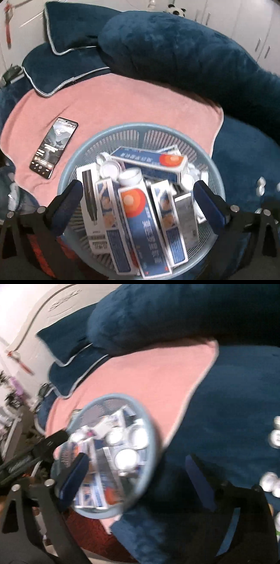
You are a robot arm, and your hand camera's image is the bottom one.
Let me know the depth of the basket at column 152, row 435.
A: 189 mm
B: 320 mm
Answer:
A
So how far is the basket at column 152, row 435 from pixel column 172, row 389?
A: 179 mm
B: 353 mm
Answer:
A
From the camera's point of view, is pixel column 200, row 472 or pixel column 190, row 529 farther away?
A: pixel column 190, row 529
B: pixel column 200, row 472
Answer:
A
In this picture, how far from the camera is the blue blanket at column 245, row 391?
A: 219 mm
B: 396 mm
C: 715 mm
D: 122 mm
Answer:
A
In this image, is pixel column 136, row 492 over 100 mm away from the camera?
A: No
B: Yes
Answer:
B
